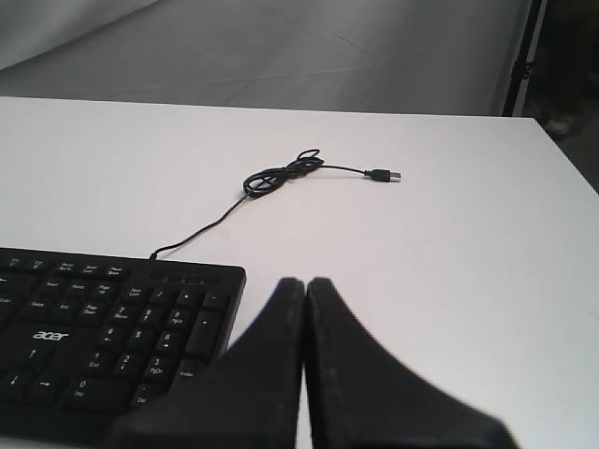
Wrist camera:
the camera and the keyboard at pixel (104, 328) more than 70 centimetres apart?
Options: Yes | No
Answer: No
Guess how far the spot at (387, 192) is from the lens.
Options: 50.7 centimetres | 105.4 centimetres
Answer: 50.7 centimetres
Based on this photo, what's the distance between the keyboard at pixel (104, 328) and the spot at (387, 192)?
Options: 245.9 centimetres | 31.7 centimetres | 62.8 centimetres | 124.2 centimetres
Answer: 31.7 centimetres
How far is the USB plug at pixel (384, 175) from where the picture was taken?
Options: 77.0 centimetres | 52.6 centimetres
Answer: 52.6 centimetres
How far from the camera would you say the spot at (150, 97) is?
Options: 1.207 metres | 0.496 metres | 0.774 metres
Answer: 1.207 metres
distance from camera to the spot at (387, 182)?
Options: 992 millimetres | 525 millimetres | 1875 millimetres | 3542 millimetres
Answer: 525 millimetres
